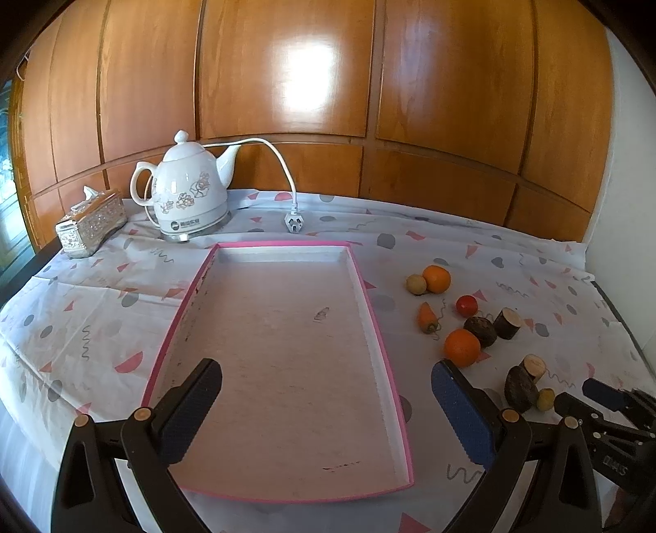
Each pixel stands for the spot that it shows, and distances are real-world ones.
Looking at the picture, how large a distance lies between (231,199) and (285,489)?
521 mm

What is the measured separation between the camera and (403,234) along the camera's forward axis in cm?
40.0

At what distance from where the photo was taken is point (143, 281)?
0.294m

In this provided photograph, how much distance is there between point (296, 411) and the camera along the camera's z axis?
0.176m

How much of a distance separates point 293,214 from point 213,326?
250 millimetres

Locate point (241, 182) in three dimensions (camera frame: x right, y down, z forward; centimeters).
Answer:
(-18.9, -23.1, 50.9)

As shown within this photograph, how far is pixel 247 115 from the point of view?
1.373 ft

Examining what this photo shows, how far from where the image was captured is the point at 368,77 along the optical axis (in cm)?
35.9

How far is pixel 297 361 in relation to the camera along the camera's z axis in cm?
21.4

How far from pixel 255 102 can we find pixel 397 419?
56.2cm

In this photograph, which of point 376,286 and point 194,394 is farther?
point 376,286

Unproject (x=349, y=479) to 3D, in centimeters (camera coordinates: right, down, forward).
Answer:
(1.6, 13.2, 13.3)

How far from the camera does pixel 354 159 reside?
0.471m

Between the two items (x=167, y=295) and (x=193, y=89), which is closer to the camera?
(x=167, y=295)

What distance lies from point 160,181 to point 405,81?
49.1 cm

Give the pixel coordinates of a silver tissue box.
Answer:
(89, 223)

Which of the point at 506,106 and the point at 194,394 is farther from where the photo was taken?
the point at 506,106

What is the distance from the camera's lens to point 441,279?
11.96 inches

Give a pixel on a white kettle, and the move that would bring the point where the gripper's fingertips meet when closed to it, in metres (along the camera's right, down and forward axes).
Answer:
(185, 197), offset (-0.232, -0.180, 0.223)

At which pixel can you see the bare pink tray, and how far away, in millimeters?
(283, 244), 334 millimeters
